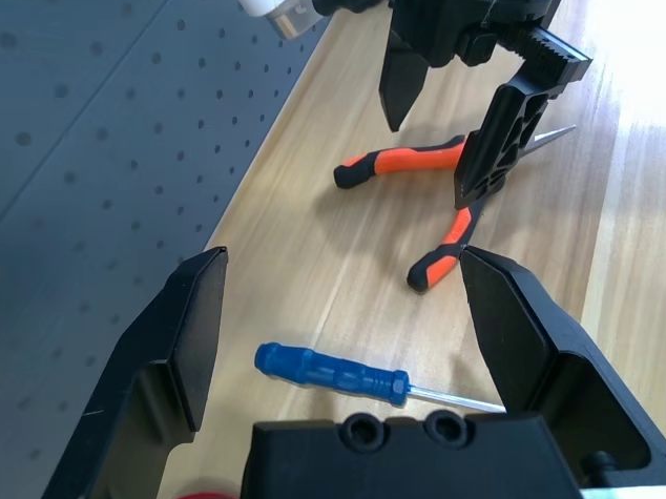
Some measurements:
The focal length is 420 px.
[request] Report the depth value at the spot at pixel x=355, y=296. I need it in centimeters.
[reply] In camera coordinates, the spot at pixel x=355, y=296 has a depth of 25.0 cm.
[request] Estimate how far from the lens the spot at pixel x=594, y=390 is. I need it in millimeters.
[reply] The estimated depth of the spot at pixel x=594, y=390 from the camera is 77 mm.
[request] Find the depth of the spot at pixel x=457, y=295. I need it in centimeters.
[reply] In camera coordinates, the spot at pixel x=457, y=295 has a depth of 23.7 cm.
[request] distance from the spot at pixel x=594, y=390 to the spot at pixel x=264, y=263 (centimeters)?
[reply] The segment joining the spot at pixel x=594, y=390 and the spot at pixel x=264, y=263 has a length of 21.7 cm.
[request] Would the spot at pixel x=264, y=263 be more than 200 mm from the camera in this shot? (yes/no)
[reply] yes
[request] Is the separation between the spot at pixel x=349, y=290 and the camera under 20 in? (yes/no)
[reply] yes
